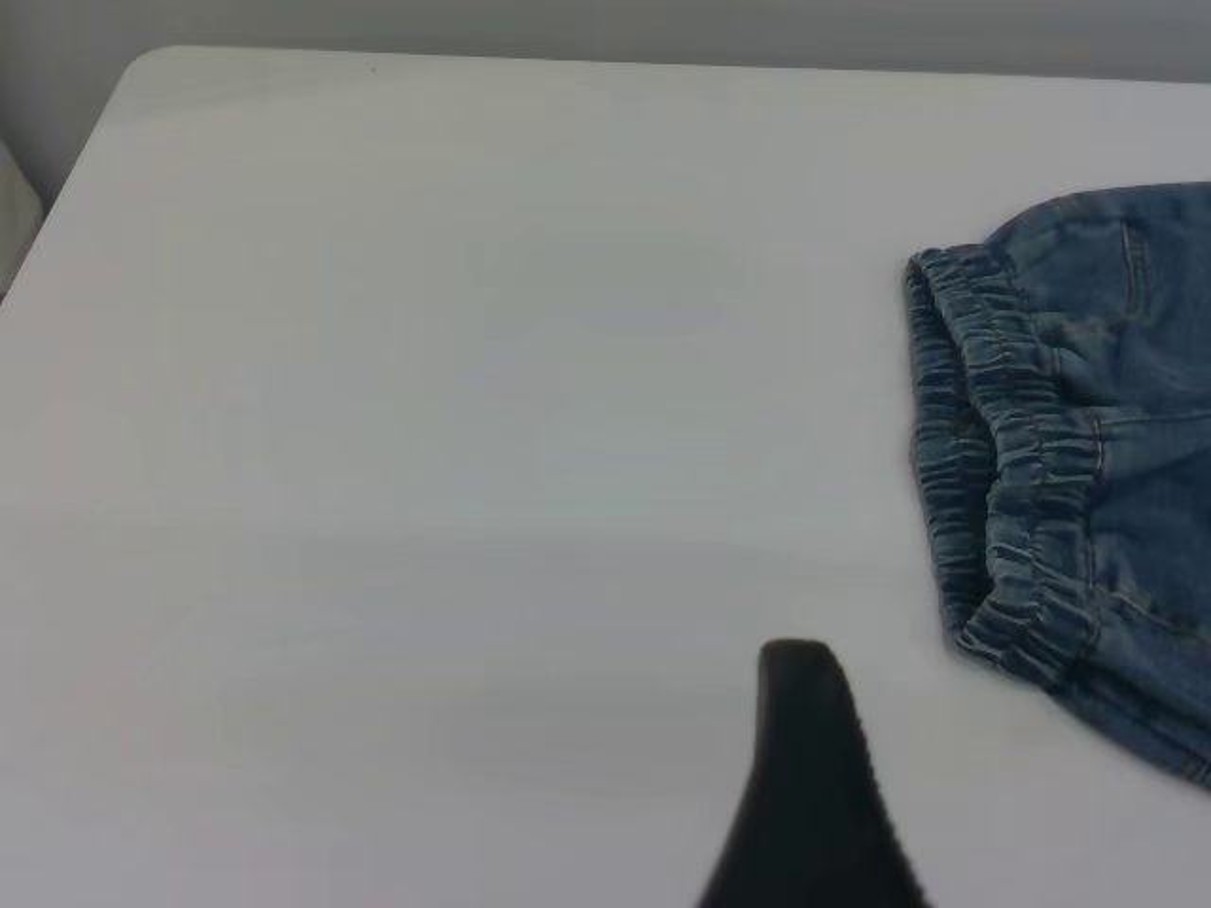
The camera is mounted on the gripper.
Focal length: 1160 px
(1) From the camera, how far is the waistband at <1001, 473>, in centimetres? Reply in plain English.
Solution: In this image, the depth of the waistband at <1001, 473> is roughly 51.3 cm.
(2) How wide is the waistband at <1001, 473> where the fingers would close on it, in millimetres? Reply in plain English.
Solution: Width-wise, the waistband at <1001, 473> comes in at 77 mm.
